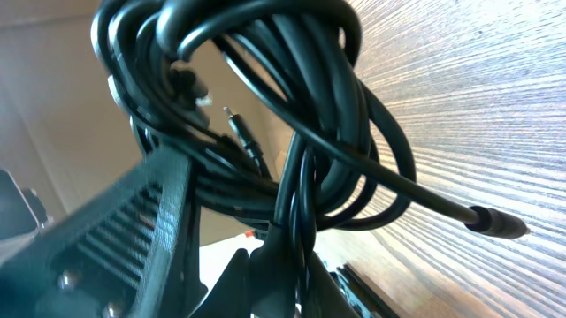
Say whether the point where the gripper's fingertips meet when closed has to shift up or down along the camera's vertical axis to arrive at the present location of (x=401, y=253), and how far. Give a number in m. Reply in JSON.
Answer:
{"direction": "down", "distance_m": 0.068}

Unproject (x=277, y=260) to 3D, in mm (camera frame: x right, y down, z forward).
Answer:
(-1, 31, 89)

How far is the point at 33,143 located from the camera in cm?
70.7

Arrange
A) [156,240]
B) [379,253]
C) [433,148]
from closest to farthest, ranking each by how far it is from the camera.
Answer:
[156,240], [433,148], [379,253]

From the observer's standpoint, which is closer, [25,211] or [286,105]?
[286,105]

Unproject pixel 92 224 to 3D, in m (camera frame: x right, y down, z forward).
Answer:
(-0.068, 0.024, 0.102)

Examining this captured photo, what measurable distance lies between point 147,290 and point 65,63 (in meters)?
0.818

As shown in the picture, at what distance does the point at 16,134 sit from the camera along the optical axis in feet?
2.283

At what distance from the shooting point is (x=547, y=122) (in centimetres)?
13.7

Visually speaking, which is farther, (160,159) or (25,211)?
(25,211)

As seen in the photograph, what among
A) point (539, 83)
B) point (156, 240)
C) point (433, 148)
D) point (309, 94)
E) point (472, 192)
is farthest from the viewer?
point (433, 148)

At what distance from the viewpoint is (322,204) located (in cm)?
9.5

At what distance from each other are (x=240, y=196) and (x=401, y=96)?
0.177m

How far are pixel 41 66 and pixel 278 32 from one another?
2.820ft

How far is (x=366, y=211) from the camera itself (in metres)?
0.352

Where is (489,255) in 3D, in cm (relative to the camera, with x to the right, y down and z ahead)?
(14.3, 6.6, 19.3)

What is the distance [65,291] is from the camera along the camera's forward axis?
0.331 ft

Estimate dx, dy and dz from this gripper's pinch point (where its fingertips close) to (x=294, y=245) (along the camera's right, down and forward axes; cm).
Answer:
(0.5, -0.7, -0.3)

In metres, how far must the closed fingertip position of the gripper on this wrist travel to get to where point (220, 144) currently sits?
0.050

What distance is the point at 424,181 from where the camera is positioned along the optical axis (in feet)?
0.771

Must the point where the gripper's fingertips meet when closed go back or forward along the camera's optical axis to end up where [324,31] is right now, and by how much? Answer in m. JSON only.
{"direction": "back", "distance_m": 0.020}

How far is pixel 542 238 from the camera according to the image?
155 millimetres

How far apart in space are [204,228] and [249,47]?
0.766 metres

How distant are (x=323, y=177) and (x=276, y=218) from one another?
2.1 cm

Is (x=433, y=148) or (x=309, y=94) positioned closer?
(x=309, y=94)

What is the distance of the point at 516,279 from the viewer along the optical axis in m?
0.178
